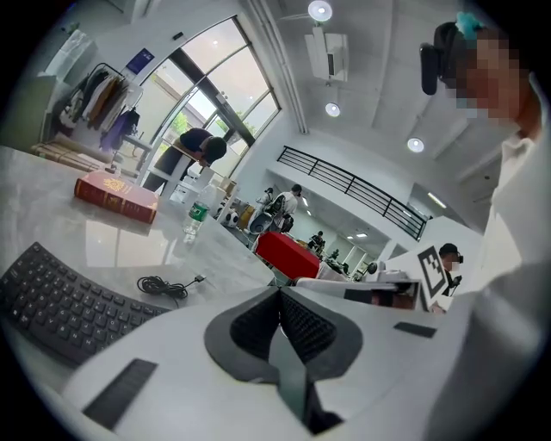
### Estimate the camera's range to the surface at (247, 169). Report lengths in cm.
Estimated at 393.4 cm.

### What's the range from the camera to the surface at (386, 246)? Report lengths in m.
Maybe 3.151 m.

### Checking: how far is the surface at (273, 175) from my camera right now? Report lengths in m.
Maybe 4.845 m.

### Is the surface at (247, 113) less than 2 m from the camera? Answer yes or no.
No

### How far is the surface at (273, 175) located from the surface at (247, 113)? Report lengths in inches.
About 92.1 in, straight-line.

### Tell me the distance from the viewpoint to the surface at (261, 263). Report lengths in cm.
The surface at (261, 263) sits about 61.9 cm away.

